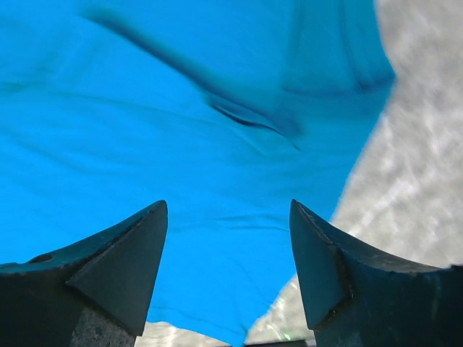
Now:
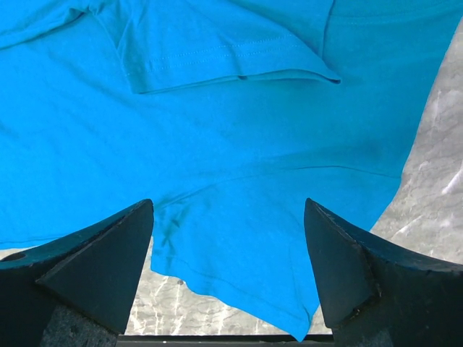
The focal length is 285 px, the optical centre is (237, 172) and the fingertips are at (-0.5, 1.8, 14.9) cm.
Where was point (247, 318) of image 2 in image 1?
[193, 337]
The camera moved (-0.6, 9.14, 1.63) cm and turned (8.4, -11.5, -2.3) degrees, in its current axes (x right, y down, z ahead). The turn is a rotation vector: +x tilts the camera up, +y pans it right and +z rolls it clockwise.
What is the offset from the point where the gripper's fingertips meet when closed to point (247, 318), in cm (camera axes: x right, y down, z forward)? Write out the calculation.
Same point in image 1: (193, 337)
Lens distortion: small
Corrected for the turn = (193, 337) rotated by (-8.4, 11.5, 2.3) degrees = (241, 395)
Disparity in y = 395 - 318 = 77 px
Pixels from centre = 395 - 172 = 223 px
Depth = (focal length * move down - pixels from centre * move ahead) / disparity = (285 * 9.14 - 223 * 1.63) / 77 = (2604.9 - 363.49) / 77 = 2241.41 / 77 = 29.1 cm
Right of the camera = (x - centre x) * depth / focal length = (247 - 237) * 29.1 / 285 = 1.0 cm
Down from the camera = (y - centre y) * depth / focal length = (318 - 172) * 29.1 / 285 = 14.9 cm
Offset = (right, down, depth) - fingertips = (1.0, 14.9, 29.1) - (-0.5, 1.8, 14.9) = (1.5, 13.1, 14.2) cm
Would closing now pinch that exact spot? no
